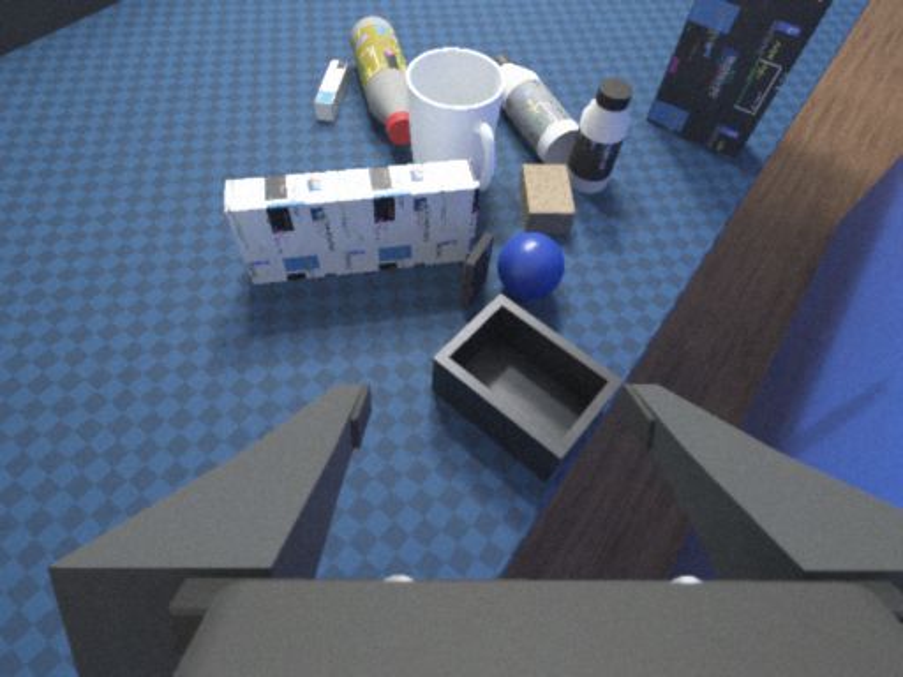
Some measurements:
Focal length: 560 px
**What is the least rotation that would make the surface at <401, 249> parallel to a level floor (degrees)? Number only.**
90

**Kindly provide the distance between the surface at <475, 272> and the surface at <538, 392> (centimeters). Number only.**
11

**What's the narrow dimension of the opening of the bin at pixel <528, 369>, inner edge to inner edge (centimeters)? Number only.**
6

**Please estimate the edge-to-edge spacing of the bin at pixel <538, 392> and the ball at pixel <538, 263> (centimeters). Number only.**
3

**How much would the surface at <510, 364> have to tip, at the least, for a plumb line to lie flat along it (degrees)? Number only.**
90

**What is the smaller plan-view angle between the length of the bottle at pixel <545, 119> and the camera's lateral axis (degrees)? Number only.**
66

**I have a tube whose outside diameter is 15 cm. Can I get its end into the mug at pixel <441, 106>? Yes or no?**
no

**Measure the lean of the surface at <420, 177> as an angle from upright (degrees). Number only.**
90

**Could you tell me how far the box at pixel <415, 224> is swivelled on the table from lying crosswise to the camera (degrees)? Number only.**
11

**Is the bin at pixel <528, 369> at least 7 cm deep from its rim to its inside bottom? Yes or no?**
no

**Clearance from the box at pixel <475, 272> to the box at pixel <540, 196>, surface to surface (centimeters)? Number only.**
7

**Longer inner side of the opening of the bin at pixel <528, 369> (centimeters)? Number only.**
10

